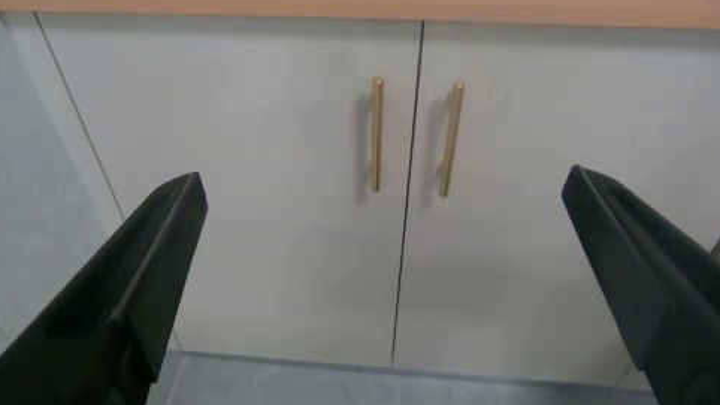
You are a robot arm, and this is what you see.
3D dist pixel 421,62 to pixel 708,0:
25.9 centimetres
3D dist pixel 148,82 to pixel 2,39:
14.7 centimetres
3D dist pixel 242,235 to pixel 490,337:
42.6 centimetres
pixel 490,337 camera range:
78.7 centimetres
